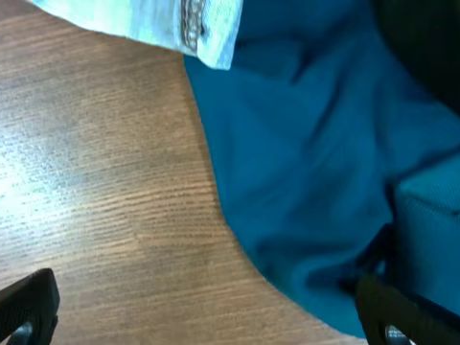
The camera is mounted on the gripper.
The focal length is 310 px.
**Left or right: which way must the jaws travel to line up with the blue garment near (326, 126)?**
right

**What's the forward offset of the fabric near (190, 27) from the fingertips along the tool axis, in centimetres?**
4.8 centimetres

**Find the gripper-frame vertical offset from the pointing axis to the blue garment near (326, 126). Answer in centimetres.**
2.9 centimetres up

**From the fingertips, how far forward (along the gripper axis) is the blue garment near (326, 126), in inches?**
2.9 inches

